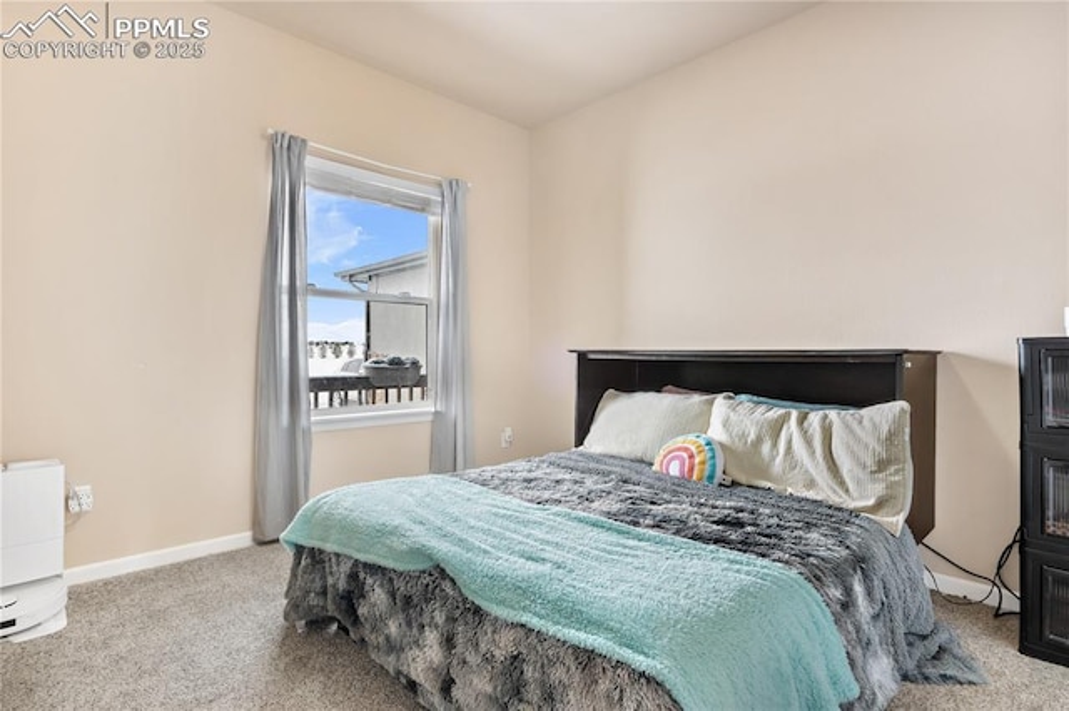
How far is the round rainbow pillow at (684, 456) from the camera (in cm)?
222.1
